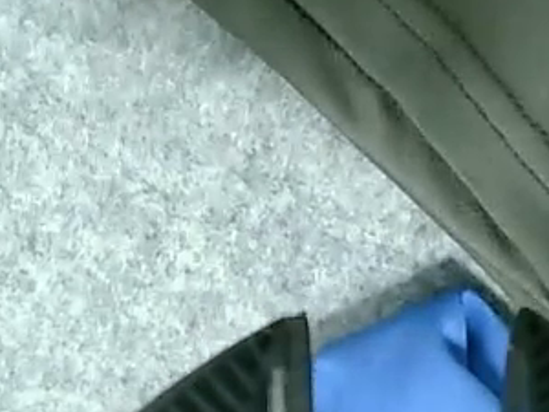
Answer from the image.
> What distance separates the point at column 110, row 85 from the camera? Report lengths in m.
0.185 m
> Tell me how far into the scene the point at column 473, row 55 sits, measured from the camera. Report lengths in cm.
16.5 cm
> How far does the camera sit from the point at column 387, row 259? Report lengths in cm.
18.4 cm
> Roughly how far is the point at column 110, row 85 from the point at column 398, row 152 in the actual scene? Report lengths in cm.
6.4 cm
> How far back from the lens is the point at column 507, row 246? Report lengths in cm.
17.6 cm
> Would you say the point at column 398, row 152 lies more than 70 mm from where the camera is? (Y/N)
Y
